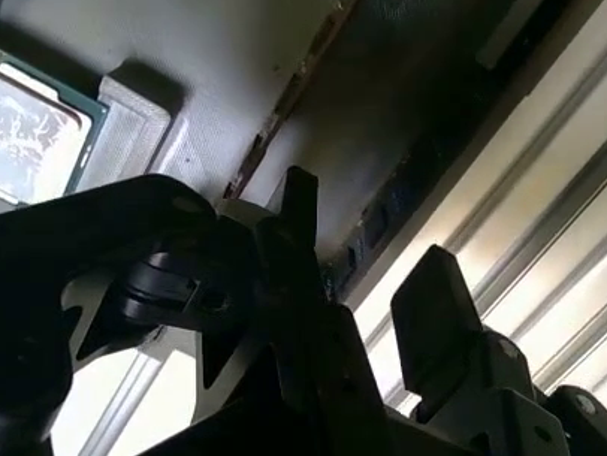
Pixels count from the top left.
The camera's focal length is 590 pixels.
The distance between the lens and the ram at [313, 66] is 0.15 m.
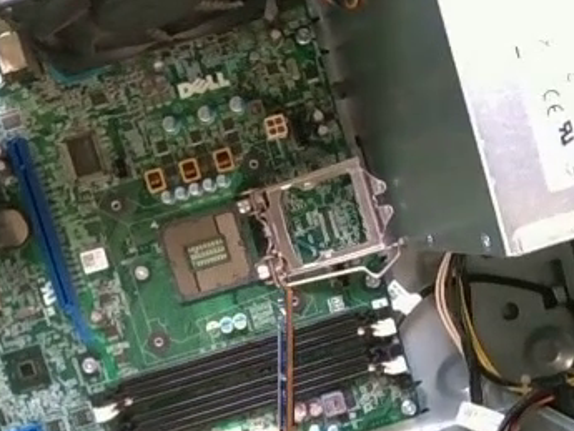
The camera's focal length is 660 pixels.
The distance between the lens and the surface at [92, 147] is 0.34 m.
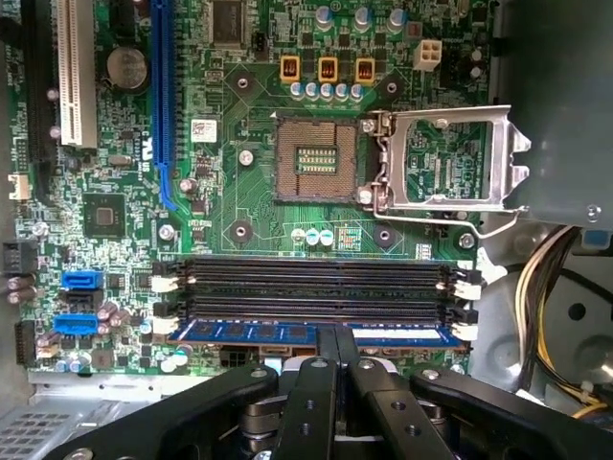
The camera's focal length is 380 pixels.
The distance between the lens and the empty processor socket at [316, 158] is 0.19 m.
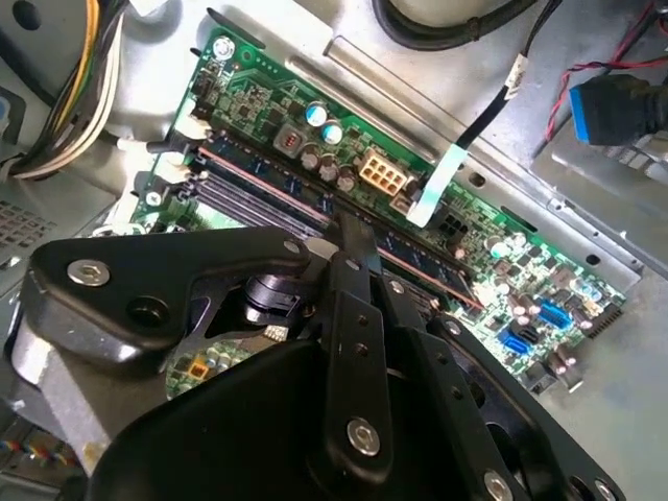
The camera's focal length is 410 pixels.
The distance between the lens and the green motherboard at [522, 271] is 0.21 m.
